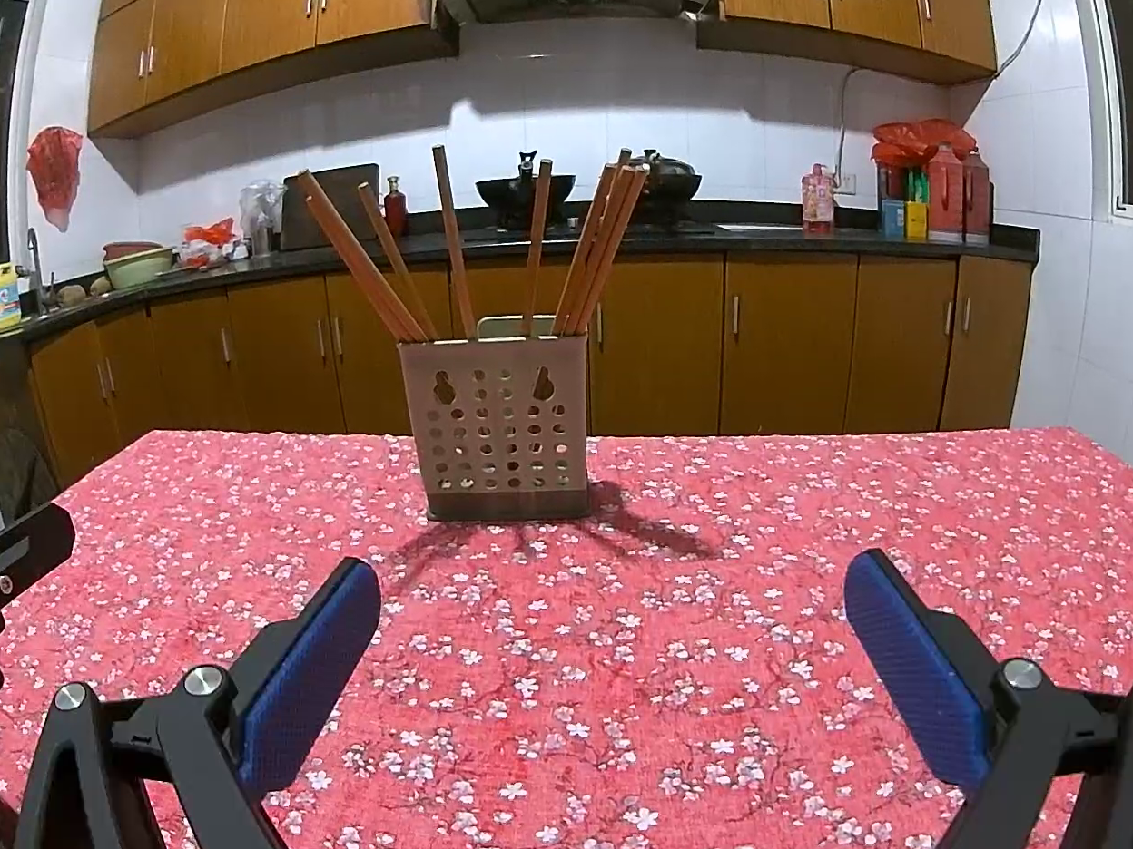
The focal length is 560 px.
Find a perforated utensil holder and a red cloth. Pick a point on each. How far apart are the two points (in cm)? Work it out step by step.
Perforated utensil holder: pixel (496, 408), depth ≈ 39.1 cm
Red cloth: pixel (616, 747), depth ≈ 22.6 cm
Difference across the image ≈ 17.8 cm
Depth difference = 39.1 - 22.6 = 16.5 cm
Distance = √(difference across the image² + depth difference²) = √(17.8² + 16.5²) = 24.3 cm
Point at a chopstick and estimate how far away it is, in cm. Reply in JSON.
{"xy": [379, 293], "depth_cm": 33.9}
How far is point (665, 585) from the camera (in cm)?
34.5
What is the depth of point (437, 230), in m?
1.954
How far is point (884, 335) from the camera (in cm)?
159.5
